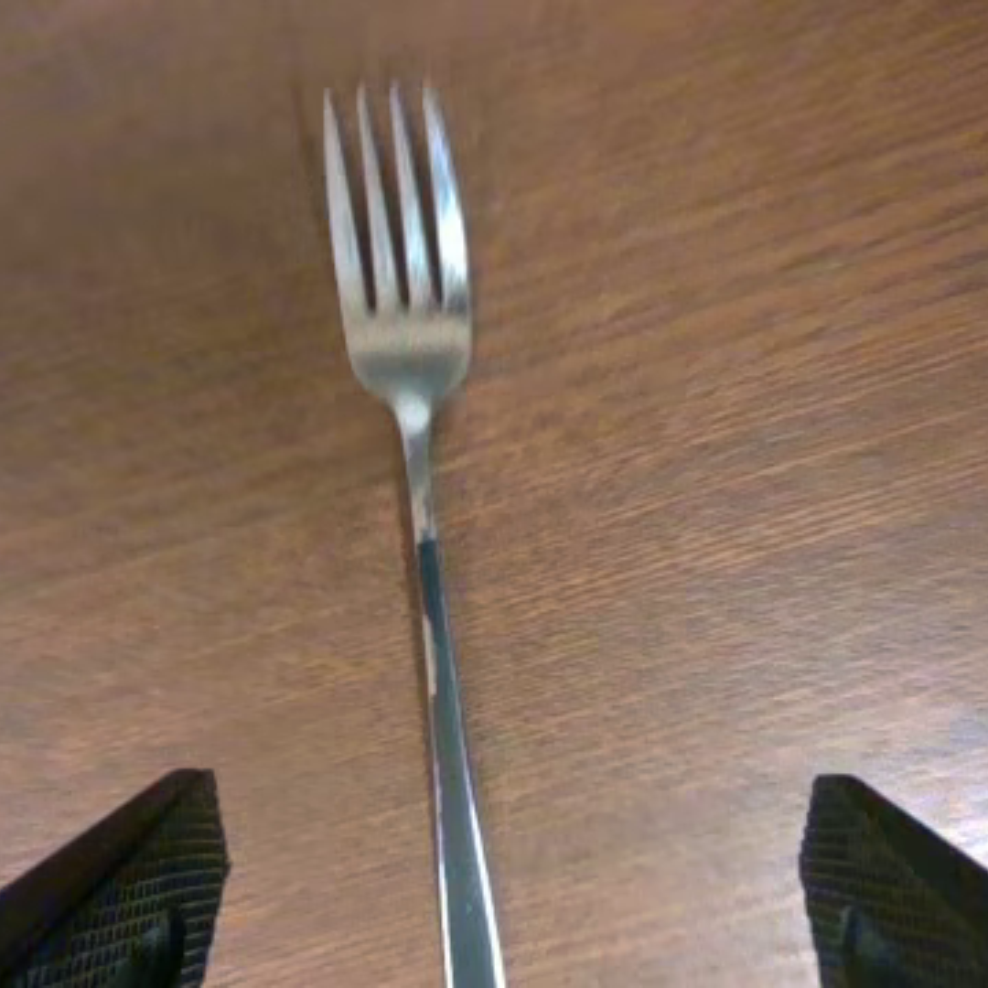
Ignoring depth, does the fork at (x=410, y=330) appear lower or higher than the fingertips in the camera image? higher
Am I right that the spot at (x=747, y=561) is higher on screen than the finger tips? yes
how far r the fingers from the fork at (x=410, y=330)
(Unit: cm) 10.3
